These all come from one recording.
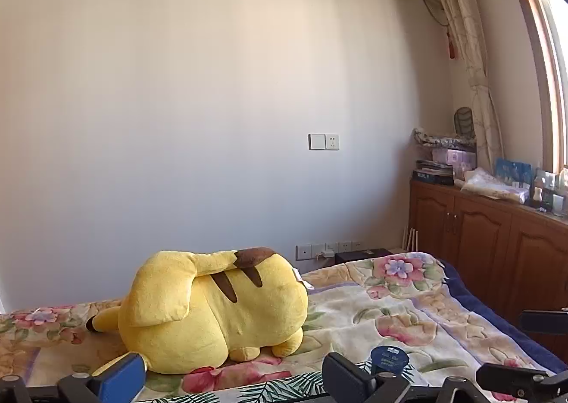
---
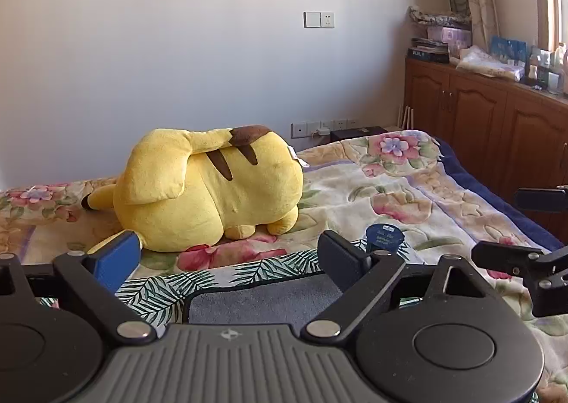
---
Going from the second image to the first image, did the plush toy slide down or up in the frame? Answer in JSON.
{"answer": "down"}

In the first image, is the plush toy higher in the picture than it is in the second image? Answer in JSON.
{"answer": "no"}

